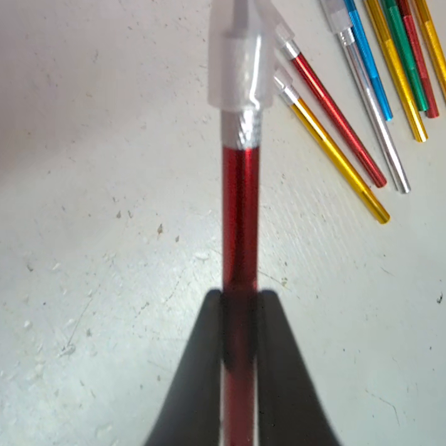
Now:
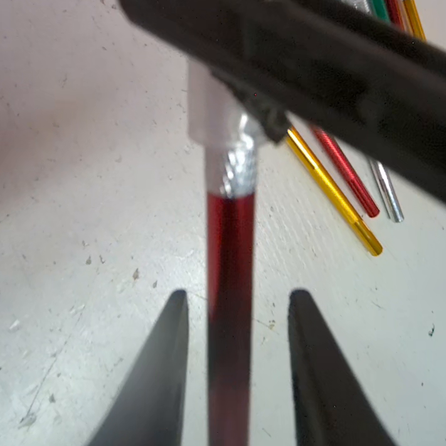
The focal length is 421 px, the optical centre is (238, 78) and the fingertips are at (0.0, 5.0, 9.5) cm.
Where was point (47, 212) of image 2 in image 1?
[82, 171]
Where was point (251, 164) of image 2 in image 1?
[258, 124]
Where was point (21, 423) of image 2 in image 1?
[63, 351]
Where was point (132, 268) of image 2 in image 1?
[156, 224]
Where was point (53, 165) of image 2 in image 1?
[86, 129]
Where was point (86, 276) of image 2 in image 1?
[116, 228]
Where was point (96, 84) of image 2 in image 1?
[123, 60]
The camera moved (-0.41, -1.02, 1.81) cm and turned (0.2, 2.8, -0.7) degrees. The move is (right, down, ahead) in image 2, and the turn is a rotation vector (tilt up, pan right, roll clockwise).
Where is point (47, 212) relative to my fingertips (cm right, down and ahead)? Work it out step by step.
In image 1: (82, 171)
Lens distortion: small
Without the rotation = (82, 171) rotated by (-0.2, -2.8, 0.7) degrees = (57, 172)
Shift in y = 172 - 212 = -40 px
Pixels from centre = 172 - 78 = 94 px
Depth = (focal length * move down - pixels from centre * move ahead) / shift = (421 * (-1.02) - 94 * 1.81) / (-40) = (-429.42 - 170.14) / (-40) = -599.56 / (-40) = 15.0 cm
Right of the camera ~ -6.8 cm
Down from the camera ~ 4.5 cm
From the fingertips = (right, down, depth) - fingertips = (-6.8, 4.5, 15.0) - (0.0, 5.0, 9.5) = (-6.8, -0.5, 5.5) cm
Between the fingers? no
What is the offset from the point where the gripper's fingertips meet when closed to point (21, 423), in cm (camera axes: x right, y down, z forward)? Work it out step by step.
In image 1: (63, 351)
Lens distortion: small
Without the rotation = (63, 351) rotated by (-0.2, -2.8, 0.7) degrees = (34, 357)
Shift in y = 357 - 423 = -66 px
Pixels from centre = 357 - 78 = 279 px
Depth = (focal length * move down - pixels from centre * move ahead) / shift = (421 * (-1.02) - 279 * 1.81) / (-66) = (-429.42 - 504.99) / (-66) = -934.41 / (-66) = 14.2 cm
Right of the camera ~ -7.3 cm
Down from the camera ~ 10.9 cm
From the fingertips = (right, down, depth) - fingertips = (-7.3, 10.9, 14.2) - (0.0, 5.0, 9.5) = (-7.3, 5.9, 4.7) cm
Between the fingers? no
